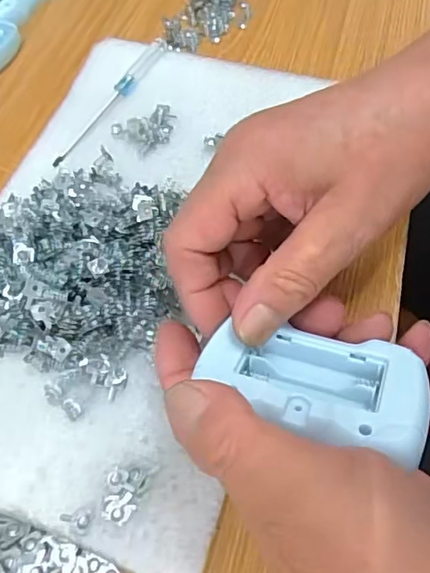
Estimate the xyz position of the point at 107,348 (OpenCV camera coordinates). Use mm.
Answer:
(-52, 29, 276)

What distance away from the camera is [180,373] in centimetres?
23.1

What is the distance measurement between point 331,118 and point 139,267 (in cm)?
13.2

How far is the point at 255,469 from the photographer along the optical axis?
6.52 inches

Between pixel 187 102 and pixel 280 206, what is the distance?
196 millimetres

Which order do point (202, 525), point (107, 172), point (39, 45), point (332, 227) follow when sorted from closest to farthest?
point (332, 227), point (202, 525), point (107, 172), point (39, 45)

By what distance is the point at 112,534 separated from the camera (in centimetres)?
24.1

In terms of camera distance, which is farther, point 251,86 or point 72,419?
point 251,86

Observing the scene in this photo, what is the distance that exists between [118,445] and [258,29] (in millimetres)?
322

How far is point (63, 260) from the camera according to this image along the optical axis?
286 millimetres

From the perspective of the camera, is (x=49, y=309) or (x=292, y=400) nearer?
(x=292, y=400)

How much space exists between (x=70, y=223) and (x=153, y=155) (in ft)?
0.25

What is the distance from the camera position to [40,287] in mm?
274

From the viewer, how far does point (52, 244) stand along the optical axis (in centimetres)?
29.6

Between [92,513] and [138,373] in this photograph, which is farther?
[138,373]

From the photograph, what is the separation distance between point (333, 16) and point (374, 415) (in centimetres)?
35.1

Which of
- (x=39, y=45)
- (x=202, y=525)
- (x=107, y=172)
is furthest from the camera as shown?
(x=39, y=45)

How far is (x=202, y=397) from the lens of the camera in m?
0.19

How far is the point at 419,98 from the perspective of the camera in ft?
0.63

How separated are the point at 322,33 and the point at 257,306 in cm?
29.7

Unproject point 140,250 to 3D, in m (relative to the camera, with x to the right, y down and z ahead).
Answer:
(-0.038, -0.020, 0.287)

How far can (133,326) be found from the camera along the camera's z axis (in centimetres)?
27.7

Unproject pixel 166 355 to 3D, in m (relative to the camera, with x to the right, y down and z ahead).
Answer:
(-0.019, 0.028, 0.234)
